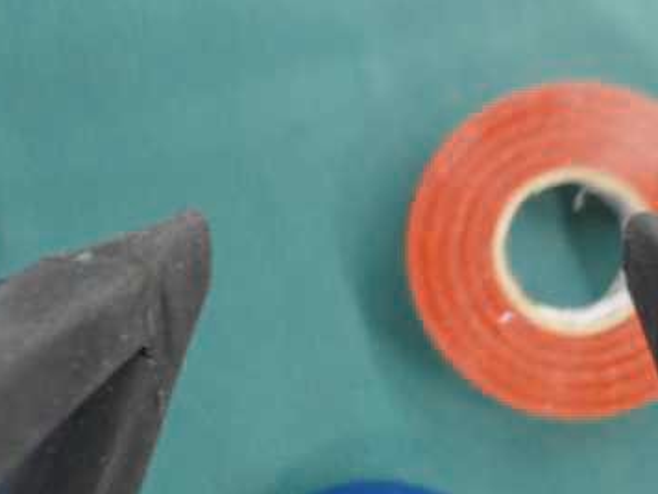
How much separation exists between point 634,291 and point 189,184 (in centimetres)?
14.3

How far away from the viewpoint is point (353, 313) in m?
0.28

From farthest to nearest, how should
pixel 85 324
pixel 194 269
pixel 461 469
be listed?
pixel 461 469
pixel 194 269
pixel 85 324

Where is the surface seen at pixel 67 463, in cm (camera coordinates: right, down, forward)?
(-2.9, 2.4, 13.6)

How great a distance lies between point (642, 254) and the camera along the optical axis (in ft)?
0.52

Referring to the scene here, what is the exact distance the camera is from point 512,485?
283mm

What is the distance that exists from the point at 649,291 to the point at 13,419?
0.09 meters

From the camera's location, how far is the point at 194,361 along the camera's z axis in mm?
283

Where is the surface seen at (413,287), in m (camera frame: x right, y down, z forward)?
(0.019, 0.009, 0.262)

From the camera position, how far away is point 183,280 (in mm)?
154

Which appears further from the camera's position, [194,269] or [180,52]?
[180,52]

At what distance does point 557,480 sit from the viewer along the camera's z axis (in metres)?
0.28

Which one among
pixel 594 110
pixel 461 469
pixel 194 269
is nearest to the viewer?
pixel 194 269

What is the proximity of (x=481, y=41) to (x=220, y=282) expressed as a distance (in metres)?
0.09

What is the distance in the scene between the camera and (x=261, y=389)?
283 mm

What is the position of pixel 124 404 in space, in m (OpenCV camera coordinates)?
(-0.024, 0.018, 0.141)

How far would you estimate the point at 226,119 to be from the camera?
0.923 feet

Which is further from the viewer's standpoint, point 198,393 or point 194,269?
point 198,393

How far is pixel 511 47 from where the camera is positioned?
28.0 centimetres

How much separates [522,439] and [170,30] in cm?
12.9

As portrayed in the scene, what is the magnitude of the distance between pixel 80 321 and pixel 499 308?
0.16 meters

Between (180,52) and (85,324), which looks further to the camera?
(180,52)

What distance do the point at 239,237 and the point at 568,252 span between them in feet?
0.26
